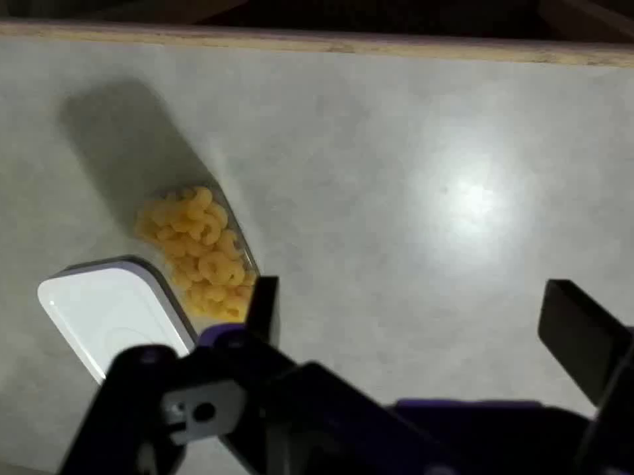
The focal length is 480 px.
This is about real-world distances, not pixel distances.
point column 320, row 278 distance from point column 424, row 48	257 mm
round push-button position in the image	not in view
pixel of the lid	column 115, row 310
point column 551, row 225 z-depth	438 mm
